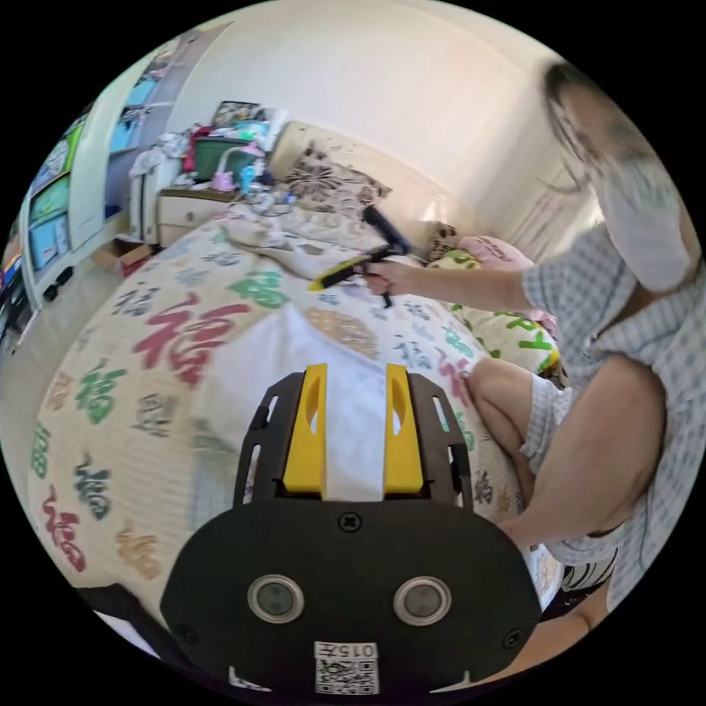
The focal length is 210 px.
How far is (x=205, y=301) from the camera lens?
0.401 m

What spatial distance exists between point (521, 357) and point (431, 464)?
115.6 cm

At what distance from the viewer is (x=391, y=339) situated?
0.604 m

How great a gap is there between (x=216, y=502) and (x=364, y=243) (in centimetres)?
126.5

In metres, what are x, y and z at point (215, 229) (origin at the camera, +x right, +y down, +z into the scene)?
(-0.582, -0.541, 0.631)

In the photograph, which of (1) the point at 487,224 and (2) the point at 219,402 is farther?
(1) the point at 487,224

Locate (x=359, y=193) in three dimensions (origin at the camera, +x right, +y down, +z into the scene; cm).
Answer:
(2.7, -117.4, 117.4)

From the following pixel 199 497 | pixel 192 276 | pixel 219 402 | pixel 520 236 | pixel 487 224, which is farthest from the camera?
pixel 487 224

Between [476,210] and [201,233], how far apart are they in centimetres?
240.4

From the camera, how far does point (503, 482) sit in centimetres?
44.0

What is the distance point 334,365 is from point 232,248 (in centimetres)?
58.6

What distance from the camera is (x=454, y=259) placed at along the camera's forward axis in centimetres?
131.3

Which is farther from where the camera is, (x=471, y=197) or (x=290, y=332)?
(x=471, y=197)

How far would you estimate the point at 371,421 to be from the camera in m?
0.383

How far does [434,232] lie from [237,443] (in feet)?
6.861

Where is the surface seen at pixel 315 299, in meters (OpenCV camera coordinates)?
(-0.118, -0.177, 0.583)

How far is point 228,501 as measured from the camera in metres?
0.206

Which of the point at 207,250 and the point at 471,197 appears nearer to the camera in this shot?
the point at 207,250

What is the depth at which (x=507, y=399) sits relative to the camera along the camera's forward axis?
50.3cm

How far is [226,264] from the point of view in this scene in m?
0.521

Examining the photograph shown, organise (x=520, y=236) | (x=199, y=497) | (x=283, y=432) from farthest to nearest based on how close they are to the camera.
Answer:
(x=520, y=236) → (x=199, y=497) → (x=283, y=432)

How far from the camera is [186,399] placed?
0.857 ft

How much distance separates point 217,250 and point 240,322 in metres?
0.397
